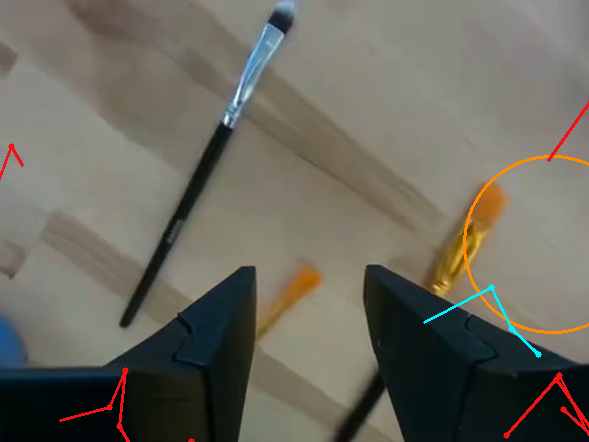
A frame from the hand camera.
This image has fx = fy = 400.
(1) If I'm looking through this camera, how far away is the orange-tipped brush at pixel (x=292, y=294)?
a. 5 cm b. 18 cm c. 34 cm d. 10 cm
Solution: b.
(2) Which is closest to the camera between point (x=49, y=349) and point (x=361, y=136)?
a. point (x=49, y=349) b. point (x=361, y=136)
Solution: b.
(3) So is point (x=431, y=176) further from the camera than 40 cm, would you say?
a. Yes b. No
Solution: b.
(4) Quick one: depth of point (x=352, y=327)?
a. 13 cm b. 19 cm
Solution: b.
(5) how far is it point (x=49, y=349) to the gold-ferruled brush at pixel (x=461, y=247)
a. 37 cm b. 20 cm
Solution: b.
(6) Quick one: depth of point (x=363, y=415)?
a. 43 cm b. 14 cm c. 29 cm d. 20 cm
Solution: d.
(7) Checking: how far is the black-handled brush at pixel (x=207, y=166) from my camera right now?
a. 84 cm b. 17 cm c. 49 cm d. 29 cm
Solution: b.
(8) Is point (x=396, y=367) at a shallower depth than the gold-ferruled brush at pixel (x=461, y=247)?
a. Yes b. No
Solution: a.
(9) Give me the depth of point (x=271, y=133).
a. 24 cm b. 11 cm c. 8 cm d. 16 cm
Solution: d.
